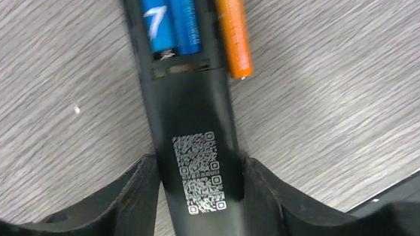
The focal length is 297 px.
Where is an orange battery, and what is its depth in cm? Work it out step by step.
Location: (233, 26)
Edges: (220, 28), (246, 25)
Size in the image = √((246 − 220)² + (28 − 25)²) = 26 px
True size ≈ 1.1 cm
Distance = focal length × true size ÷ size in the image = 297 × 1.1 ÷ 26 = 12.6 cm
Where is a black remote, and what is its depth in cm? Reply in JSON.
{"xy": [192, 136], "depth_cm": 13.0}
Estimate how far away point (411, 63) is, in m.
0.139
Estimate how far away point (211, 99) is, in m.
0.126
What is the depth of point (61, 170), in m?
0.153
